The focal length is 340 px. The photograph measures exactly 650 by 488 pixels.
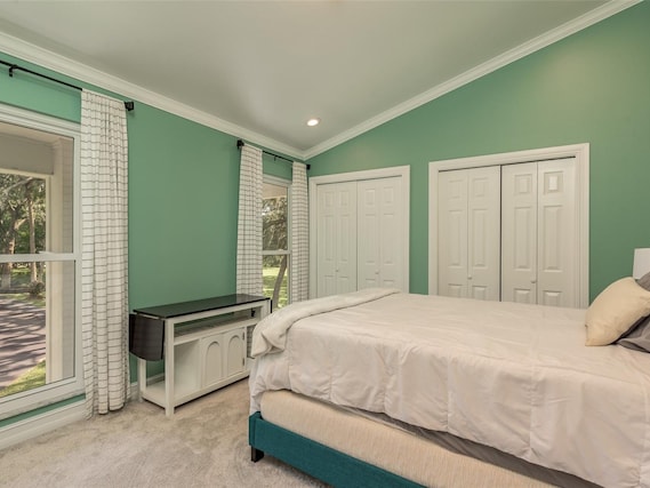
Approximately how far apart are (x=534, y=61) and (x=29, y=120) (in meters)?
3.94

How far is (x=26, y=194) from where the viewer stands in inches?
87.5

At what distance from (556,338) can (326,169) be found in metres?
3.37

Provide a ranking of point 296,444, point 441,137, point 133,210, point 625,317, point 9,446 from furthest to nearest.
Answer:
point 441,137, point 133,210, point 9,446, point 296,444, point 625,317

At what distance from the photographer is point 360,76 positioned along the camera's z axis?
10.1 ft

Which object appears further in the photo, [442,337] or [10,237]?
[10,237]

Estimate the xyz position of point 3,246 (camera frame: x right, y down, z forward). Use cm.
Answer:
(-195, 1, 209)

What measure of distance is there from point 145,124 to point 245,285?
1.71m

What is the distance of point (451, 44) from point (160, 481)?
362cm

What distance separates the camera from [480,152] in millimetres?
3294

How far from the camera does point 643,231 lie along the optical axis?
8.62 feet

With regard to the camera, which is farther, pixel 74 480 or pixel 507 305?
pixel 507 305

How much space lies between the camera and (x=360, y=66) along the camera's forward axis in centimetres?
294

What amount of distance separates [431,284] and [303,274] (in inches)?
63.3

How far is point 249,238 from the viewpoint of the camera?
3559mm

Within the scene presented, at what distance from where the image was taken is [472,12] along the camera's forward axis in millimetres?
2497

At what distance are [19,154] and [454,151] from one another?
3.51m

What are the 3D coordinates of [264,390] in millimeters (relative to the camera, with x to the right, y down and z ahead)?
(-324, 783, 1830)

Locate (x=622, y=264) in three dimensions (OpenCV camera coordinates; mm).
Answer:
(2384, 165, 2706)

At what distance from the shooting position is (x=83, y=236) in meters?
2.34

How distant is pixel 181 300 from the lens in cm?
302

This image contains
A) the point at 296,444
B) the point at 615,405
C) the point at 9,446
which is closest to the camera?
the point at 615,405

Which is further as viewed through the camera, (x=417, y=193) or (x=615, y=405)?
(x=417, y=193)
